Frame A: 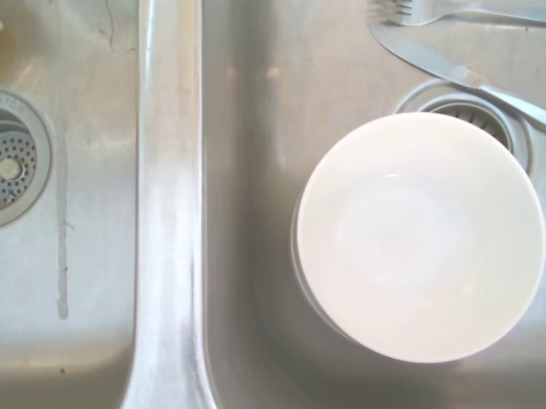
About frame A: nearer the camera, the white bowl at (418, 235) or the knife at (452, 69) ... the white bowl
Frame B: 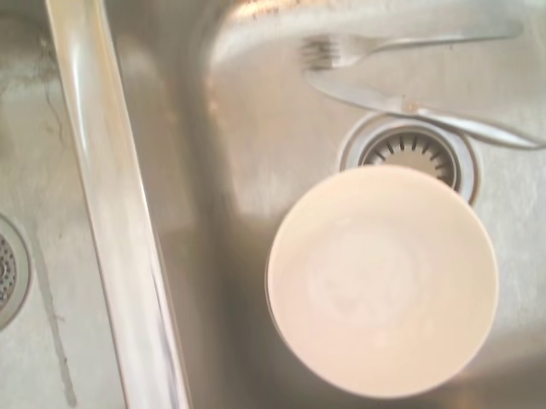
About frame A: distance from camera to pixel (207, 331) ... 22 centimeters
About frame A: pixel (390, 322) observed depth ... 32 centimeters
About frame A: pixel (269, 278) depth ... 41 centimeters
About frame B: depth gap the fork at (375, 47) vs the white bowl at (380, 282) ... 8 centimeters
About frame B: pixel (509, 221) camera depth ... 44 centimeters
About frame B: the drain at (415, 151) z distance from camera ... 45 centimeters
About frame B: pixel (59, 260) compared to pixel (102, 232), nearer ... pixel (102, 232)
